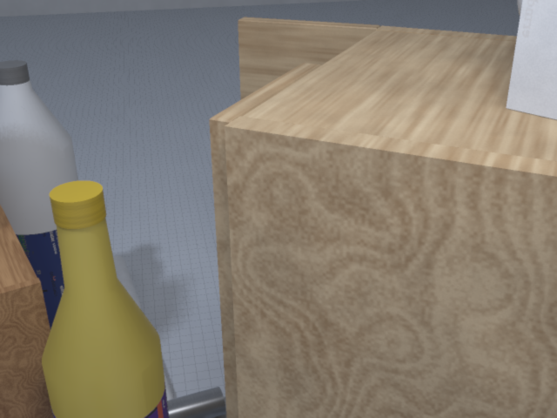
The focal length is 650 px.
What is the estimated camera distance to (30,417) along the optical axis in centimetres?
46.2

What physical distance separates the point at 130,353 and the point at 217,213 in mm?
112

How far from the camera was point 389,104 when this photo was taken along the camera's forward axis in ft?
1.169

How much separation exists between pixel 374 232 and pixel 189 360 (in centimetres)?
44.0

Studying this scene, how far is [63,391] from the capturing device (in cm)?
40.2

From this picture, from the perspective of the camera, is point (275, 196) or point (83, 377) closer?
point (275, 196)

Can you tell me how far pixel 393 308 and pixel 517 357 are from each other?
0.062m

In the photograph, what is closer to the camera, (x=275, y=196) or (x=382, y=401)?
(x=275, y=196)

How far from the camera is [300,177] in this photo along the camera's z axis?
320 millimetres

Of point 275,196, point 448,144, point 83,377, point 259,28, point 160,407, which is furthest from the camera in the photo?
point 259,28

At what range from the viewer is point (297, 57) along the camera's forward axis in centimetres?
57.6

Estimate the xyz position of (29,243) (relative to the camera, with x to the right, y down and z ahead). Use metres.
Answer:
(-0.245, 0.034, 0.639)

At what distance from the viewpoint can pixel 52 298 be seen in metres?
0.671

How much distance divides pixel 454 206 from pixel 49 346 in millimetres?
267

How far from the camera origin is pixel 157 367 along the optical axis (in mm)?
427

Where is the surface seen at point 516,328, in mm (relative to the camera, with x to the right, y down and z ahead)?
(111, 56, 305)

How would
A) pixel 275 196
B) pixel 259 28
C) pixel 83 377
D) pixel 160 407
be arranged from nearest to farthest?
pixel 275 196
pixel 83 377
pixel 160 407
pixel 259 28

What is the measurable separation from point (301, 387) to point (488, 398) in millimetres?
106

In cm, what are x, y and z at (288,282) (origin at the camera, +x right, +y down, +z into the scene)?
(0.5, 4.0, 35.1)

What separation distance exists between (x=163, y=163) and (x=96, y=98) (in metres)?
0.459

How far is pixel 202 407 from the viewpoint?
0.610 m

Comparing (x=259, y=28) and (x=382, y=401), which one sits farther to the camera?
(x=259, y=28)

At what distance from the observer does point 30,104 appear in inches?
23.95
